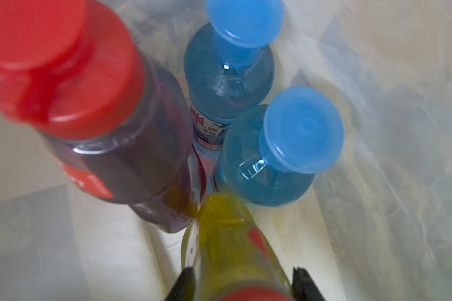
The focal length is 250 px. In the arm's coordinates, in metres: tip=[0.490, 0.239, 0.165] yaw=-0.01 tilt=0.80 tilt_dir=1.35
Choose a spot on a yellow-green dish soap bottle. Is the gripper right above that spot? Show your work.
Yellow-green dish soap bottle: pixel (229, 237)
Where the gripper would land: (251, 282)
Error right in the image ≈ -0.010 m
Error up in the image ≈ 0.015 m
Image right, in the arm's axes = (cos(yaw), sin(yaw)) = (cos(-0.01), sin(-0.01)) = (1.000, -0.010)
Image up, in the arm's axes = (-sin(yaw), cos(yaw)) = (0.010, 1.000)
Move = error right · image right + error up · image up = -0.010 · (1.000, -0.010) + 0.015 · (0.010, 1.000) = (-0.010, 0.015) m
Target = tip + move = (0.490, 0.239) + (-0.010, 0.015) = (0.480, 0.254) m
Distance to move = √((-0.010)² + 0.015²) = 0.018 m
Lined up (within 0.02 m)? 0.018 < 0.02, so yes
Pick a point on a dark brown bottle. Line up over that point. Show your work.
Dark brown bottle: pixel (124, 148)
Where the gripper would land: (251, 282)
Error right in the image ≈ -0.041 m
Error up in the image ≈ 0.037 m
Image right, in the arm's axes = (cos(yaw), sin(yaw)) = (cos(-0.01), sin(-0.01)) = (1.000, -0.010)
Image up, in the arm's axes = (-sin(yaw), cos(yaw)) = (0.010, 1.000)
Move = error right · image right + error up · image up = -0.041 · (1.000, -0.010) + 0.037 · (0.010, 1.000) = (-0.041, 0.037) m
Target = tip + move = (0.490, 0.239) + (-0.041, 0.037) = (0.449, 0.276) m
Distance to move = √((-0.041)² + 0.037²) = 0.055 m
Lined up before the move (within 0.02 m)? 0.055 ≥ 0.02, so no
